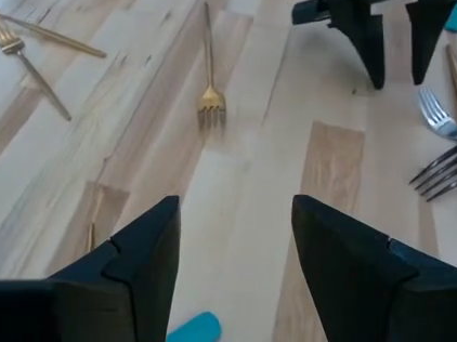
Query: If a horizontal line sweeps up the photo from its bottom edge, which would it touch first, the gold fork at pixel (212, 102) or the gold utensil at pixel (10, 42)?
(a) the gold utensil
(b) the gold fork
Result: (b)
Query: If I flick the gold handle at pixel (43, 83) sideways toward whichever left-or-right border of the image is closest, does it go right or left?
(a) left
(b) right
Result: (a)
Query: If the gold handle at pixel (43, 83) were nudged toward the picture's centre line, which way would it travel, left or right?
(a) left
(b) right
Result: (b)
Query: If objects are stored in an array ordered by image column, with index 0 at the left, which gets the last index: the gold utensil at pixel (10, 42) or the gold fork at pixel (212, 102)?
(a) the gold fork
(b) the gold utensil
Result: (a)
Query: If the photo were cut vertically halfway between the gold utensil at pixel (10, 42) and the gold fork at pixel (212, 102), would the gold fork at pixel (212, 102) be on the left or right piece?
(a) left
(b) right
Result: (b)
